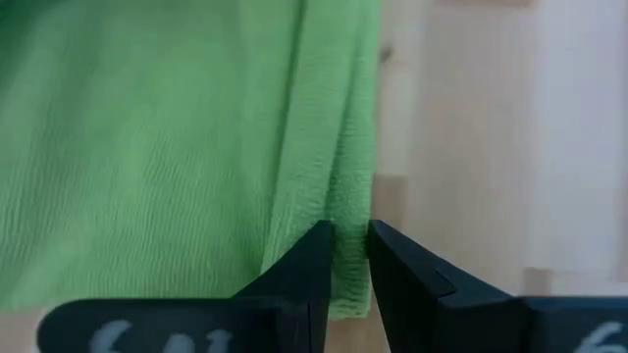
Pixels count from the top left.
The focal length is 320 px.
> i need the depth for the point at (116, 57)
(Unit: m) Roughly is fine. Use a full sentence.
The camera sees the point at (116, 57) at a depth of 0.13 m.
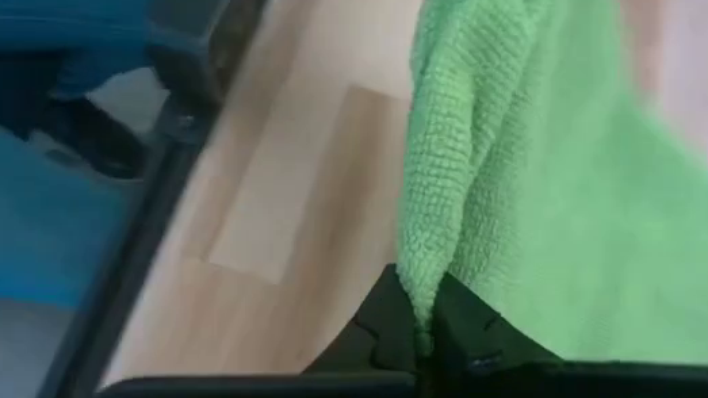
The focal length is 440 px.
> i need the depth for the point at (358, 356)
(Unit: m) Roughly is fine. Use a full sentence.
The camera sees the point at (358, 356) at a depth of 0.06 m.
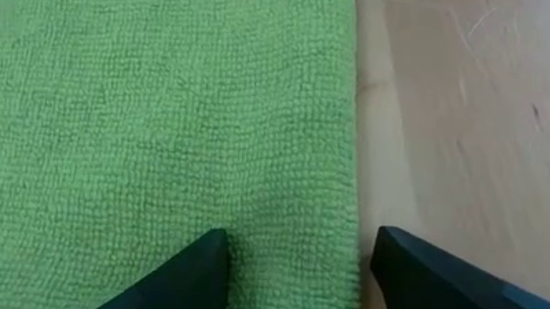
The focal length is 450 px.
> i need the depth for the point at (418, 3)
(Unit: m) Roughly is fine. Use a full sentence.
The camera sees the point at (418, 3) at a depth of 0.13 m.
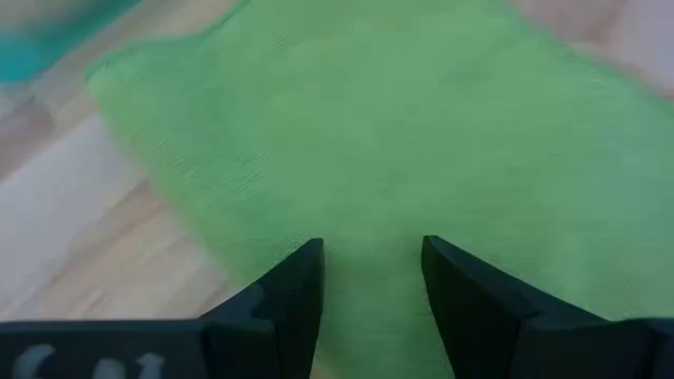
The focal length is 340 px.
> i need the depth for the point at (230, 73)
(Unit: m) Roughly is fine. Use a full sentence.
The camera sees the point at (230, 73) at a depth of 0.15 m.
